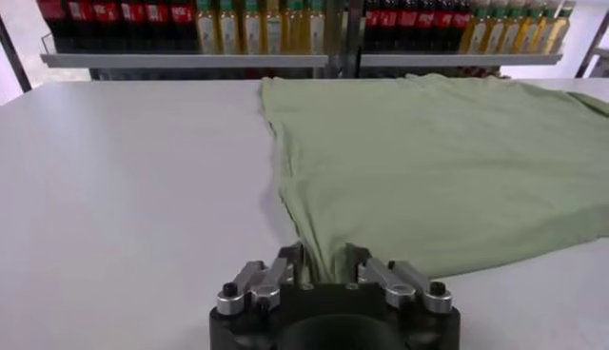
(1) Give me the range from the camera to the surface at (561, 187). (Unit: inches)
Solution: 12.7
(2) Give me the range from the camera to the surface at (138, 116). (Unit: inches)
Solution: 16.9
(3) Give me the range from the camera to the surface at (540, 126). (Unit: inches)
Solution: 17.8
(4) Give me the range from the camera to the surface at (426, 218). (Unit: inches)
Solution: 10.7
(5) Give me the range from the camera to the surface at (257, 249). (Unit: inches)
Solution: 9.5
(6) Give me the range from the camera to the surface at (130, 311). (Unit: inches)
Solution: 7.6
